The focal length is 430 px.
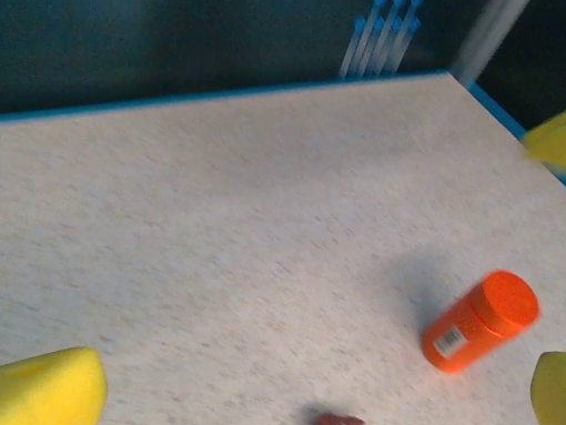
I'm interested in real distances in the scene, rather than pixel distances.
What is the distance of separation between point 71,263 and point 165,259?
3.10 inches

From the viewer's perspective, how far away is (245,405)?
1.126 feet

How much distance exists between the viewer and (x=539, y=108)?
0.710 metres

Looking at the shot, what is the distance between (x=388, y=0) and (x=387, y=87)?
13.4 centimetres

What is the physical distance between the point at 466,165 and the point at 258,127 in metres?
0.308

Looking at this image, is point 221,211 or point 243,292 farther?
point 221,211

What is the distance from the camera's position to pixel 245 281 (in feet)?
1.357

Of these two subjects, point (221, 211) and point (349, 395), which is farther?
point (221, 211)

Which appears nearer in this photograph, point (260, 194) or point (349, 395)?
point (349, 395)

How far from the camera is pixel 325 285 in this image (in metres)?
0.431

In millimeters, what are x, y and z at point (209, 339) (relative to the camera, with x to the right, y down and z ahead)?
(-62, 108, 371)

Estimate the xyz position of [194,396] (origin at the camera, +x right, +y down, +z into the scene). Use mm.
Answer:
(-69, 144, 339)

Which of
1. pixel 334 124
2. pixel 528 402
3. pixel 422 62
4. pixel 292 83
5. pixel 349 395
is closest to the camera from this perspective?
pixel 349 395

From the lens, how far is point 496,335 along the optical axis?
333 millimetres

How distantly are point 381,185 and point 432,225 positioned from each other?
0.264 ft

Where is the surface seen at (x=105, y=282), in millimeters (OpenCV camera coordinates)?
(-153, 61, 382)

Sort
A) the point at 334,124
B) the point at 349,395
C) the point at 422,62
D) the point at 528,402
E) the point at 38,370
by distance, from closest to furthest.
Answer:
the point at 38,370, the point at 349,395, the point at 528,402, the point at 334,124, the point at 422,62

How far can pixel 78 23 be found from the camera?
45.4 centimetres

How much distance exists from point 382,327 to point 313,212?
0.487 ft

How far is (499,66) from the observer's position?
0.757m

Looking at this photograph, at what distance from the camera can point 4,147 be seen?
0.449 metres

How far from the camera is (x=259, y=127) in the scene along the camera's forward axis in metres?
0.561

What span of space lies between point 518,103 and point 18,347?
2.617ft
